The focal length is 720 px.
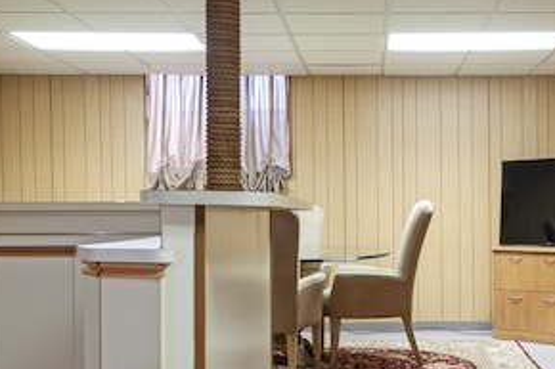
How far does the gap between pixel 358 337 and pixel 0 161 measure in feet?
11.8

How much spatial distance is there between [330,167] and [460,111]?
1.29 meters

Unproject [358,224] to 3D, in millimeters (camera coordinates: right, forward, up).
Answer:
(751, 6522, -367)

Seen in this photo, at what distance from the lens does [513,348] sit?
5.19 m

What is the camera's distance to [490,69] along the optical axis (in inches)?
239

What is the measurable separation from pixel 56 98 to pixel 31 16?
6.90 feet

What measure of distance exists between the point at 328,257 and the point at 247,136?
2420 mm

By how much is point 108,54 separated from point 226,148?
3.23 metres

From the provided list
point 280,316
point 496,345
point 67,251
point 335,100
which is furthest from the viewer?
point 335,100

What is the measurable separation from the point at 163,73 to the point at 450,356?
3.58m

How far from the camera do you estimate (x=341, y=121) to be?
6565 mm

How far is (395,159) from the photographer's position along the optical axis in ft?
21.3

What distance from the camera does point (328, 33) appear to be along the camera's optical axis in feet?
16.6

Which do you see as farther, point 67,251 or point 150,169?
point 150,169

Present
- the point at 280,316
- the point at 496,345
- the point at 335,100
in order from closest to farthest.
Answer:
the point at 280,316 → the point at 496,345 → the point at 335,100

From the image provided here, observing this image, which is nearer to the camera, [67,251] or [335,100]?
[67,251]

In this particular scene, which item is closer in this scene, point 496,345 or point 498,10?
point 498,10

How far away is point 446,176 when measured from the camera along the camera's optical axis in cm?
642

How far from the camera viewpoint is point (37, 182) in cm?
691

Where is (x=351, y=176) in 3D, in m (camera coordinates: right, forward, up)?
(0.68, 6.54, 0.07)

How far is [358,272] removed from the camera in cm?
463

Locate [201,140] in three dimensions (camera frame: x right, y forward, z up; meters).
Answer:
(-0.66, 6.72, 0.39)

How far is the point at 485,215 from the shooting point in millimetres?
6371
